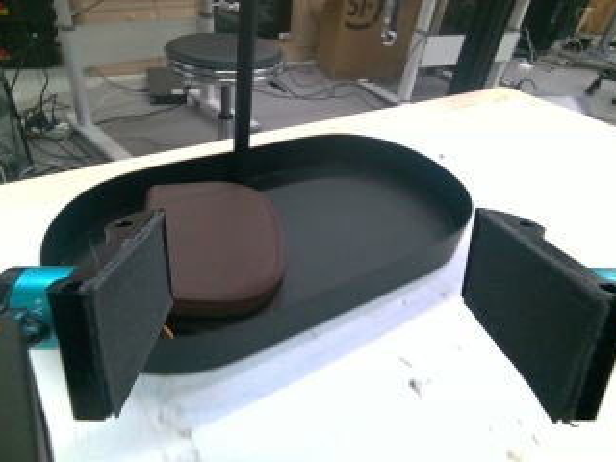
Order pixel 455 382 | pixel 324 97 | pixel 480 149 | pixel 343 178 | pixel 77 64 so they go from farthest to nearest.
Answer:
pixel 324 97 > pixel 77 64 > pixel 480 149 > pixel 343 178 > pixel 455 382

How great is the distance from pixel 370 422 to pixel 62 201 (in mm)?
262

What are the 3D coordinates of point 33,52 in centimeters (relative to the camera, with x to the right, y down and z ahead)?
(-144.3, -93.8, 209.2)

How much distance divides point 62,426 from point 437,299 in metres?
0.215

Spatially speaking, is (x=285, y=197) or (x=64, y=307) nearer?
(x=64, y=307)

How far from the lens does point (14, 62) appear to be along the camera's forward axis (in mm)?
2099

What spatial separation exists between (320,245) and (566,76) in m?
3.583

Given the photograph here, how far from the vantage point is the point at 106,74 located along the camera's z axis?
7.071 feet

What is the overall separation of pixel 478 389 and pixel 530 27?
375.7cm

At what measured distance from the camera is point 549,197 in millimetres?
394

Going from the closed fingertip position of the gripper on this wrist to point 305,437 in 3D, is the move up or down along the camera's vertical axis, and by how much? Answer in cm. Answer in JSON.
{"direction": "down", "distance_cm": 8.6}

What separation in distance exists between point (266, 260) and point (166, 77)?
218.0cm

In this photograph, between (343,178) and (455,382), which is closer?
(455,382)

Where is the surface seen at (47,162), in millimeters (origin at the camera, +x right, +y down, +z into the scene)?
(-954, -250, 1461)

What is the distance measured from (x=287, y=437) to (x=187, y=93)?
2.061 metres

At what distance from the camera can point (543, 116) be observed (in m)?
0.575

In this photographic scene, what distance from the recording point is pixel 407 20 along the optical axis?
231.4 cm

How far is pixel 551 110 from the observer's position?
599mm

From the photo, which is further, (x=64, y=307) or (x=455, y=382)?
(x=455, y=382)

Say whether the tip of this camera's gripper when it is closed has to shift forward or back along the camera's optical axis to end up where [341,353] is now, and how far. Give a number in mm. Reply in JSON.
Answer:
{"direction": "forward", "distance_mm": 113}

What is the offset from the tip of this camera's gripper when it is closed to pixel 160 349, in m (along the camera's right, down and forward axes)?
(-0.070, 0.047, 0.074)

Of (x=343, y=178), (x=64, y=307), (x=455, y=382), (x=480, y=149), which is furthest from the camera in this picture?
(x=480, y=149)

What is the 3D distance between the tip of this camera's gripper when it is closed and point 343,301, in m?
0.129

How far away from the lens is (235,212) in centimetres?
27.3

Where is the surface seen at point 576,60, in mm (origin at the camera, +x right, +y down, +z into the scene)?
(2016, -1285, 3262)

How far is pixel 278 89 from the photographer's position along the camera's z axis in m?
2.295

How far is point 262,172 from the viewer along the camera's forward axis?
34.8 cm
